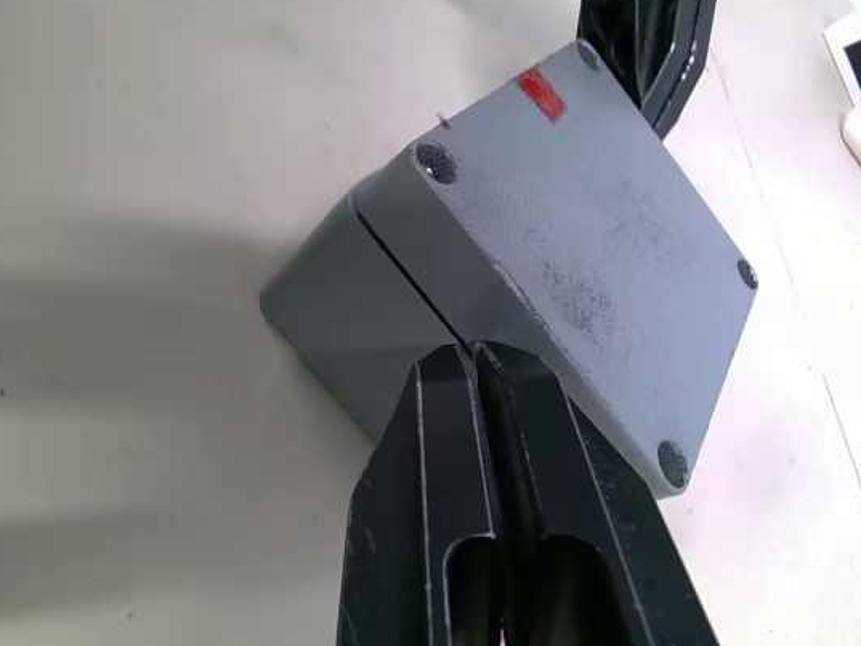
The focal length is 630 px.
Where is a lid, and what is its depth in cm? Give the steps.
Position in the image: (594, 250)
Edges: (462, 115), (706, 428)
Size in pixels = sqrt((706 - 462)^2 + (428 - 115)^2) = 397 px
Real size: about 7.0 cm
Distance = focal length * real size / size in pixels = 630 * 7.0 / 397 = 11.1 cm
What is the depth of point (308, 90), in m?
0.15
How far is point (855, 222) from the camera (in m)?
0.38
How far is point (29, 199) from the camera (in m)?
0.11
